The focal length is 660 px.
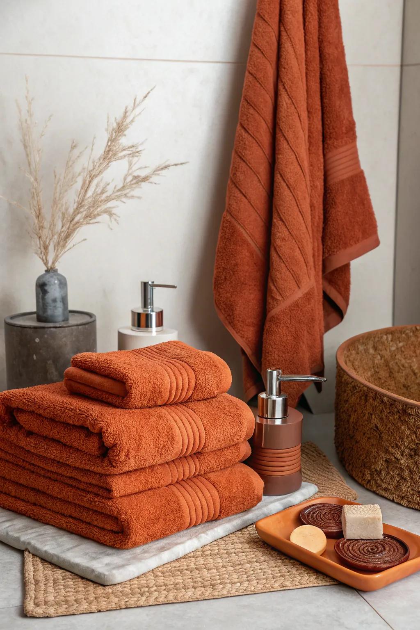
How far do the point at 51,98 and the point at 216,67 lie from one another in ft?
0.91

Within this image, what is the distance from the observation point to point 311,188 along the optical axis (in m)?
1.07

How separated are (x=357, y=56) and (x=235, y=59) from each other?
0.24 metres

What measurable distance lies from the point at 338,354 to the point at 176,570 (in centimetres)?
45

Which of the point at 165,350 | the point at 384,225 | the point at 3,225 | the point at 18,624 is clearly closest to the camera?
the point at 18,624

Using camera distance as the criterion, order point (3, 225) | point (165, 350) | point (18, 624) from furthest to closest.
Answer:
1. point (3, 225)
2. point (165, 350)
3. point (18, 624)

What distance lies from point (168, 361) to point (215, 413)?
0.08 meters

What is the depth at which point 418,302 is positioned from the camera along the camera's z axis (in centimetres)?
125

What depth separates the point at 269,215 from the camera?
106 cm

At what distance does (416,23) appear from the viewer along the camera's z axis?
3.84 feet

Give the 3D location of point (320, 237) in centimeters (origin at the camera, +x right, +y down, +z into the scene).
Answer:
(18, -13, 110)

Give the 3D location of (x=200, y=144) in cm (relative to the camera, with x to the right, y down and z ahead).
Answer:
(-2, -29, 111)

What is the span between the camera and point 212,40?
3.56 ft

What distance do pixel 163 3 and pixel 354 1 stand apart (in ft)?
1.16

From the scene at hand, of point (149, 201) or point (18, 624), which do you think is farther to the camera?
point (149, 201)

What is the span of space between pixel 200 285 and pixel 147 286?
0.19 metres

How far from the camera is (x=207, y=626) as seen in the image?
0.61m

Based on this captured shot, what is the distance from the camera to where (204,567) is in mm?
704

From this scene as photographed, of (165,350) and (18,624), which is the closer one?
(18,624)

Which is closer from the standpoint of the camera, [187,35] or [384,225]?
[187,35]

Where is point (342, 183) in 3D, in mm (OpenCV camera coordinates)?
(217, -215, 1084)

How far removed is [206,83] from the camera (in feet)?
3.59

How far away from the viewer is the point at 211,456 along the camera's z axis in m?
0.76
